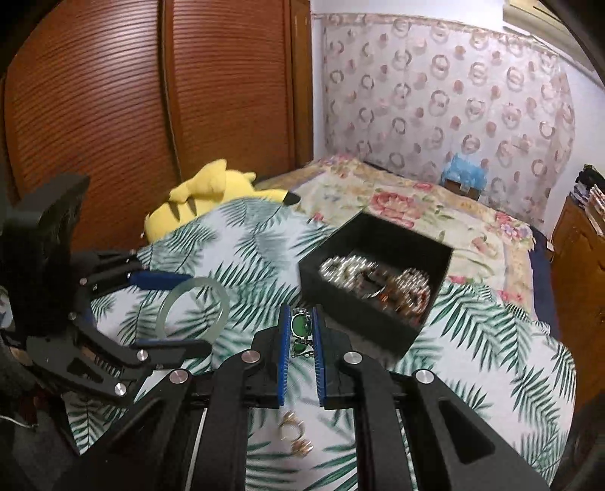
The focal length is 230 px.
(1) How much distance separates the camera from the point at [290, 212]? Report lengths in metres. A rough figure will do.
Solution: Approx. 0.41 m.
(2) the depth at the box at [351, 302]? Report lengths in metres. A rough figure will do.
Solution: Approx. 0.20 m.
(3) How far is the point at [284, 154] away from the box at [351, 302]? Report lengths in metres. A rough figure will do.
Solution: Approx. 1.28 m.
